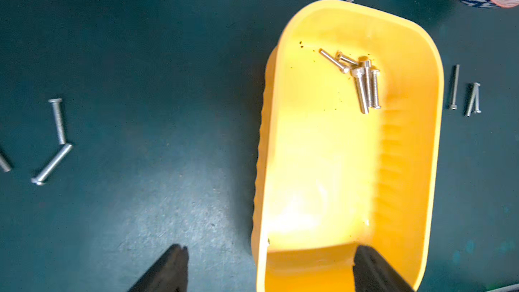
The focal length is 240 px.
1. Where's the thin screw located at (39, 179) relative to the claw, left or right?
left
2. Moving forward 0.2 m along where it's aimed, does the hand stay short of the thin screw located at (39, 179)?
no
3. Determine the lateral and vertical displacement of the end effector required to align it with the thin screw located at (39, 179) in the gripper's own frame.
0.171 m left; 0.026 m down
